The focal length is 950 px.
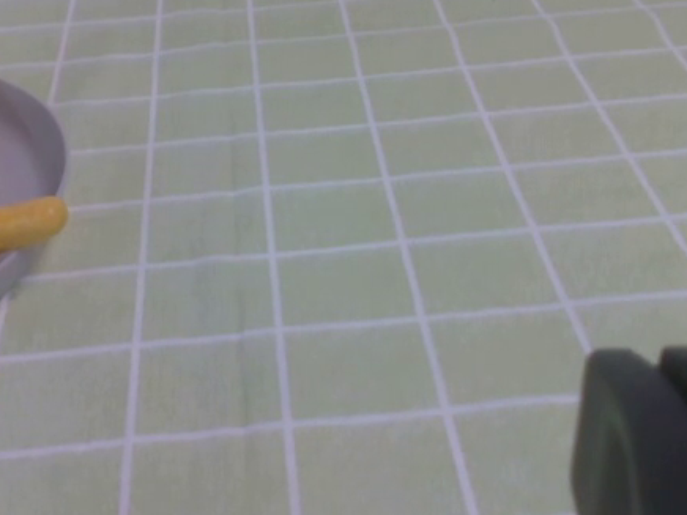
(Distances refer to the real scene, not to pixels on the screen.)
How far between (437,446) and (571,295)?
8.9cm

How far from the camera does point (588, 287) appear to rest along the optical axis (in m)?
0.365

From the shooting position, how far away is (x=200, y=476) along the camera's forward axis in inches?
11.87

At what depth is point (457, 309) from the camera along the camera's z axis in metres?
0.358

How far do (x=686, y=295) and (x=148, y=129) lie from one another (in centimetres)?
25.3

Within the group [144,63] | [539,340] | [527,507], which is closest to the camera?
[527,507]

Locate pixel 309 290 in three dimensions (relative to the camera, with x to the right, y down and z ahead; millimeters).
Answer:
(-13, 13, 367)

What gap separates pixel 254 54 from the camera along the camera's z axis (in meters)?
0.517

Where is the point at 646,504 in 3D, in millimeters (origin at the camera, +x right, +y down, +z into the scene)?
(26, 21, 85)

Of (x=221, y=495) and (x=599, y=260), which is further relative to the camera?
(x=599, y=260)

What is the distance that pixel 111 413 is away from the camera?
322 millimetres

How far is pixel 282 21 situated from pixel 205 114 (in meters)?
0.105

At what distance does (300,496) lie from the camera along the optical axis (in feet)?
0.966

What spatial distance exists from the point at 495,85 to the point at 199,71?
155mm

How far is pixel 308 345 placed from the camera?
0.345 metres

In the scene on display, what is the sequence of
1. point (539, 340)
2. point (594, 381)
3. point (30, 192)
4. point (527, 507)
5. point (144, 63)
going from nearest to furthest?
point (594, 381) < point (527, 507) < point (539, 340) < point (30, 192) < point (144, 63)

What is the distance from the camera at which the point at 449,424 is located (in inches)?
12.43

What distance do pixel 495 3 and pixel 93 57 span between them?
0.229 meters

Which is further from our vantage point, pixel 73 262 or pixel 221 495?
pixel 73 262

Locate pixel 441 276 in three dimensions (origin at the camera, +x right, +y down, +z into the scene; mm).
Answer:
(38, 7, 372)

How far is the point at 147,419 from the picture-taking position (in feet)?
1.048

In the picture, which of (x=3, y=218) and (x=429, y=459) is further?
(x=3, y=218)

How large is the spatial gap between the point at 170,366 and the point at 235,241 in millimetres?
72
